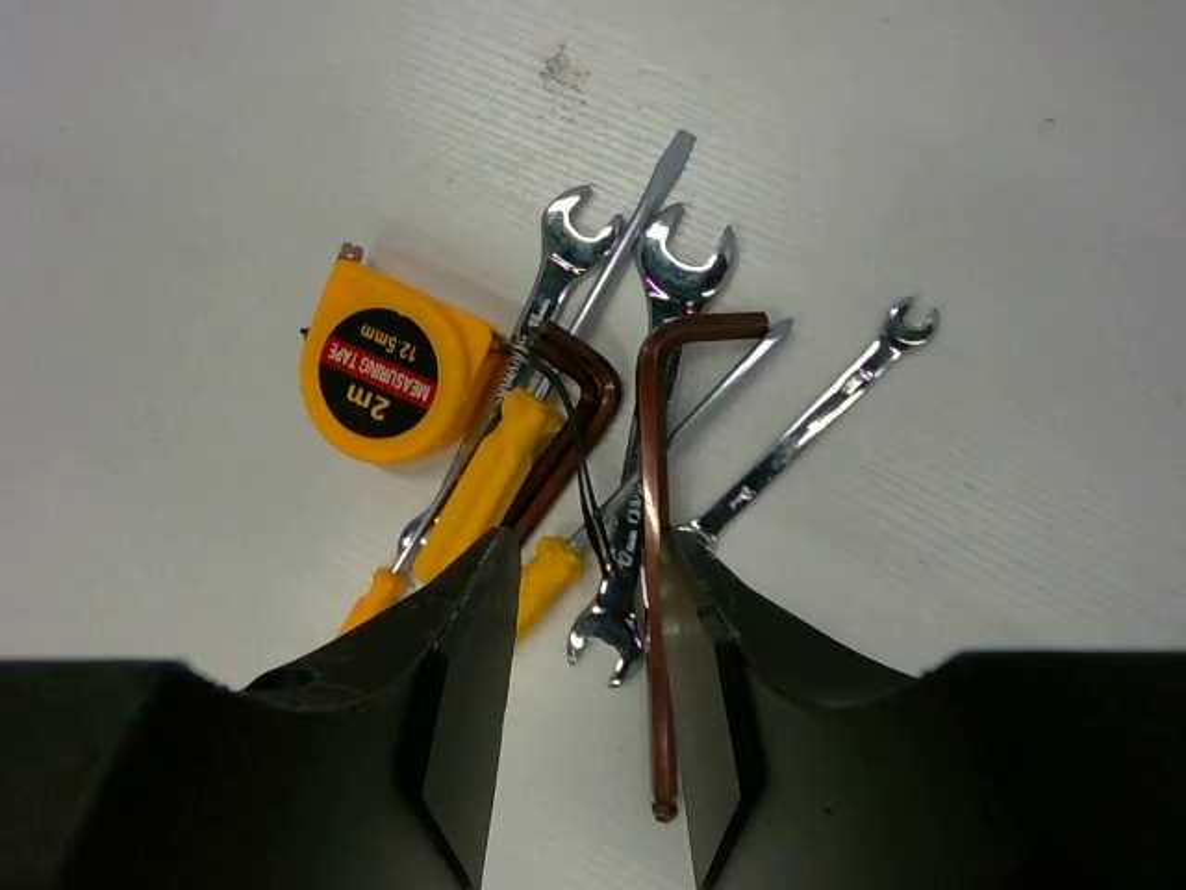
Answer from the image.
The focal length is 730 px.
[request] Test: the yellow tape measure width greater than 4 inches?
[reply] no
